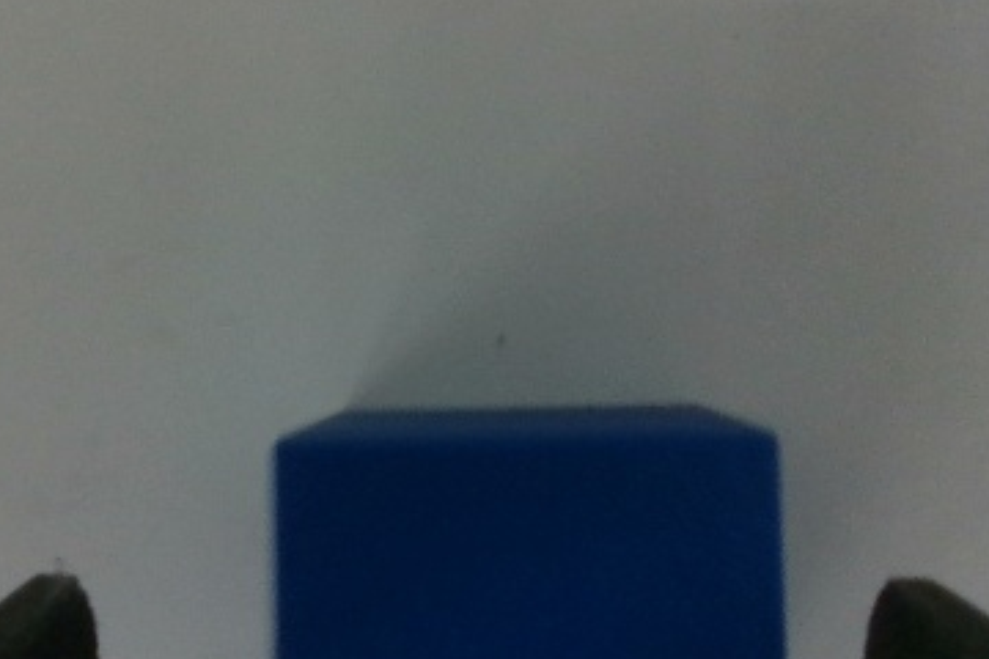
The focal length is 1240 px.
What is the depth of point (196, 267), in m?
0.17
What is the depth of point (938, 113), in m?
0.17
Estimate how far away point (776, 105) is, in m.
0.17
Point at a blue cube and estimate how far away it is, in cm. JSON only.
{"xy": [531, 586], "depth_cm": 12.3}
